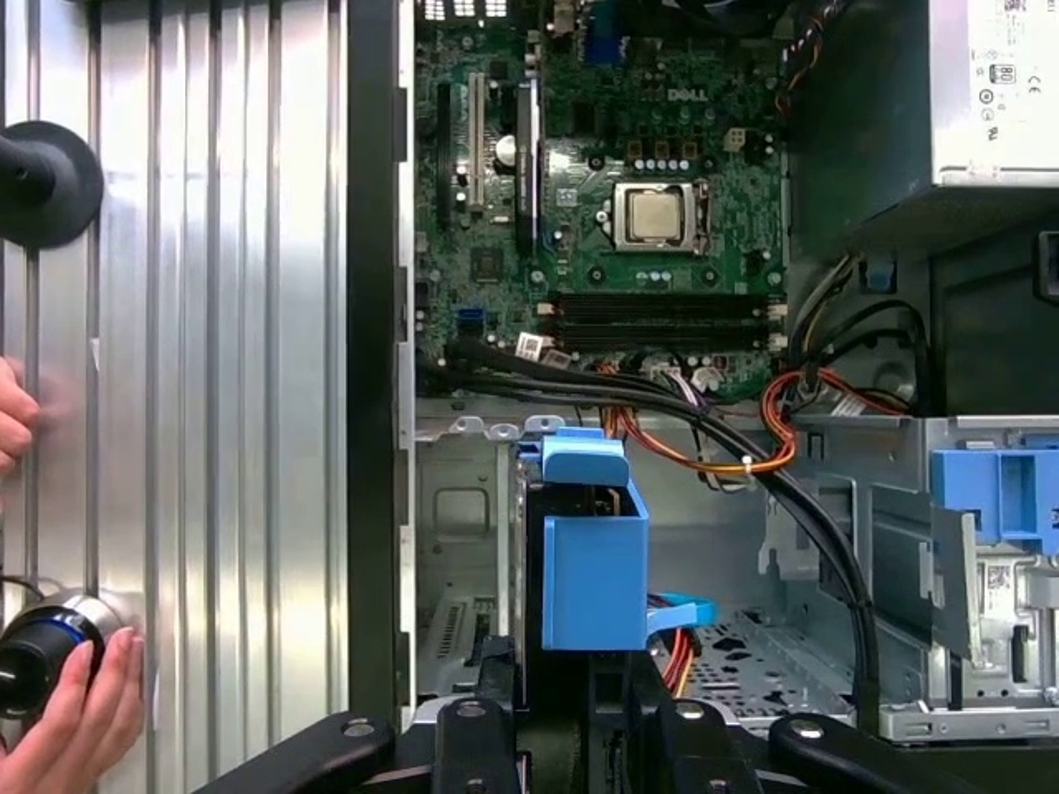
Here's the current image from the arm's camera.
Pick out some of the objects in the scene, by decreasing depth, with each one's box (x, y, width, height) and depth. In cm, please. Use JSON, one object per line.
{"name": "green motherboard", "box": [415, 22, 369, 373], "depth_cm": 43.0}
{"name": "black cable bundle", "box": [788, 273, 149, 144], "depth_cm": 42.9}
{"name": "black round base", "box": [0, 121, 104, 127], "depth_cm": 42.9}
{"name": "silver CPU processor", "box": [601, 182, 107, 73], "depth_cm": 42.6}
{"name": "black round base", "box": [0, 599, 109, 121], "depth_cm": 38.7}
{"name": "black cable bundle", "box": [420, 341, 460, 393], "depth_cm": 37.0}

